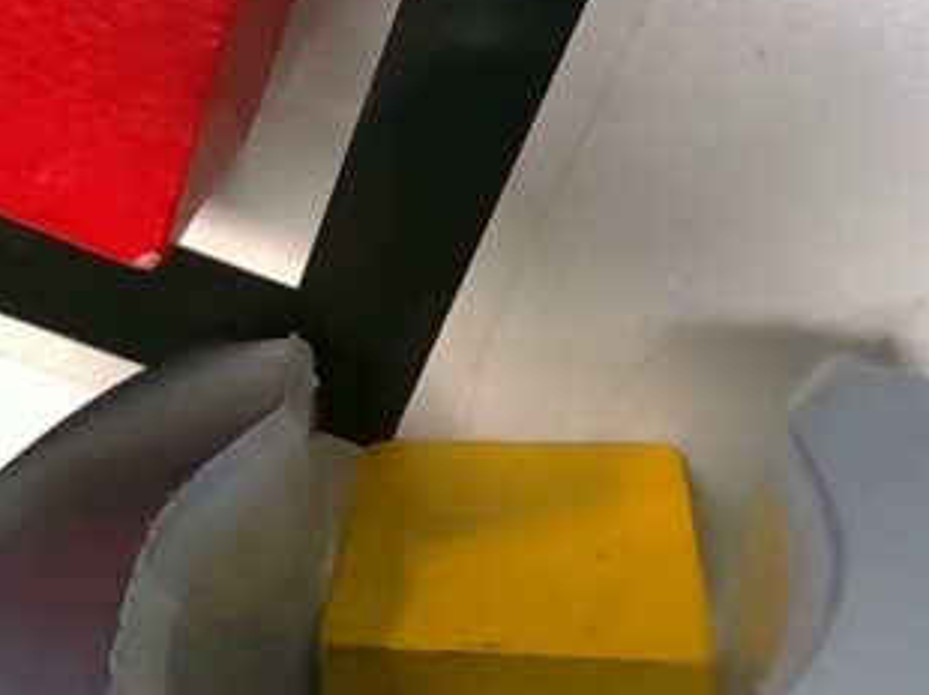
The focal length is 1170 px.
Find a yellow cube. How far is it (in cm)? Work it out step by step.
Pixel: (519, 651)
Opposite edges: (322, 629), (708, 629)
Size in pixels = 708 - 322 = 386 px
Actual size ≈ 3.9 cm
Distance = focal length * actual size / size in pixels = 1170 * 3.9 / 386 = 11.8 cm
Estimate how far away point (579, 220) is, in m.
0.132
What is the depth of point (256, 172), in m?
0.135
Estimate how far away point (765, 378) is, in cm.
13.9
